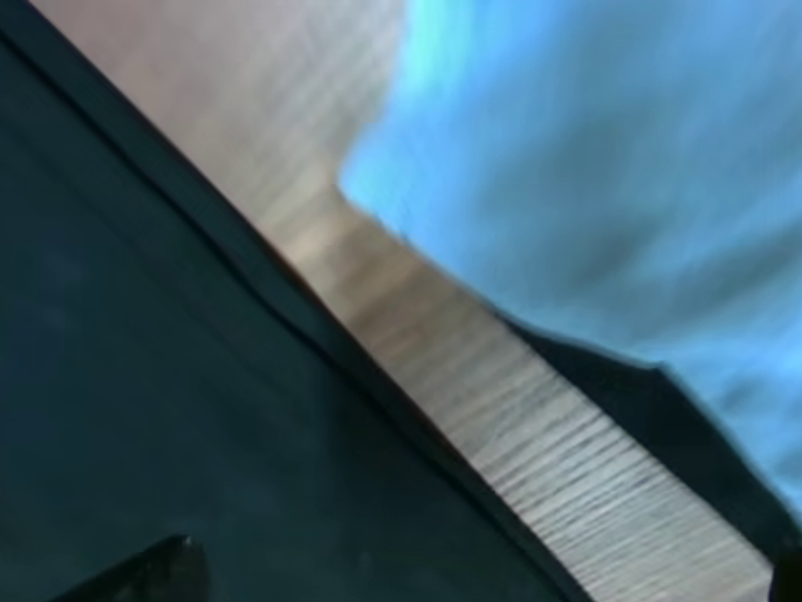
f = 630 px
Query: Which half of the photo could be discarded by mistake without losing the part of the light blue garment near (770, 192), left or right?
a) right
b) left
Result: b)
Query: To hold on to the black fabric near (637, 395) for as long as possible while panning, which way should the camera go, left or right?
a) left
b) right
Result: b)
